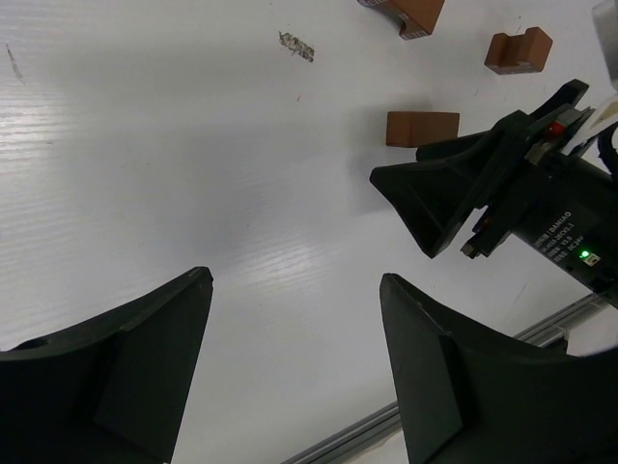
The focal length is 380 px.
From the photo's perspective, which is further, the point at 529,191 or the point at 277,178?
the point at 277,178

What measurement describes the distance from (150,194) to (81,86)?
2.93 inches

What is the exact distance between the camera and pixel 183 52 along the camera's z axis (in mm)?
243

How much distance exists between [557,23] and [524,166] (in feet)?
1.07

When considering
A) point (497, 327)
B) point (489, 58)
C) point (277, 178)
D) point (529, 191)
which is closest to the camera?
point (529, 191)

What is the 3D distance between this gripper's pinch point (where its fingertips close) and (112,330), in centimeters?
7.6

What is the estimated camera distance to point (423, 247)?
10.29 inches

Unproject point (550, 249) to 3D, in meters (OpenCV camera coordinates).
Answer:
(0.141, 0.008, 0.220)

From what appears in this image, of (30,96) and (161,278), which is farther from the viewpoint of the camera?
(161,278)

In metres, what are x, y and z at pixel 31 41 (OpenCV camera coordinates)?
(-0.151, -0.106, 0.205)

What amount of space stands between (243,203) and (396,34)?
192mm

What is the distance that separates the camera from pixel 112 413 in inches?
3.04

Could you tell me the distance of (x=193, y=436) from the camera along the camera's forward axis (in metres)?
0.32

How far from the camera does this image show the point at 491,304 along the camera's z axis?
501mm

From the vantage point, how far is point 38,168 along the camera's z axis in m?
0.22

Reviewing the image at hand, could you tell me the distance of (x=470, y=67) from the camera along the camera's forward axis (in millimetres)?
368

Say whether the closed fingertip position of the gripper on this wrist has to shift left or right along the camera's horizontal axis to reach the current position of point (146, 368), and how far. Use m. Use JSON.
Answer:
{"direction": "left", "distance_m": 0.034}

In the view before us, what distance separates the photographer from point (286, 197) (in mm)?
308

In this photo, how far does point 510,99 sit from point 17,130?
0.44 meters

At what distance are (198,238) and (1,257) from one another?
11.7cm

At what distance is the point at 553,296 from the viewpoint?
1.903 ft

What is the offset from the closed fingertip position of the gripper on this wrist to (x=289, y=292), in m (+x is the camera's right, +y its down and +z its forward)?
(-0.011, 0.033, 0.185)

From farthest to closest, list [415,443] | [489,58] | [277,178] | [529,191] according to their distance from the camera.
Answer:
[489,58], [277,178], [529,191], [415,443]

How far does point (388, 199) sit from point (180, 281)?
194mm

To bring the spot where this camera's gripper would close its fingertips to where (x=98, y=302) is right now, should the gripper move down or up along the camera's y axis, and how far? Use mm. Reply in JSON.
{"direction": "down", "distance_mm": 29}

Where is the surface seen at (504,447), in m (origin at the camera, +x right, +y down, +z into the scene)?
(0.031, 0.034, 0.060)

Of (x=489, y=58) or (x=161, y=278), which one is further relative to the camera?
(x=489, y=58)
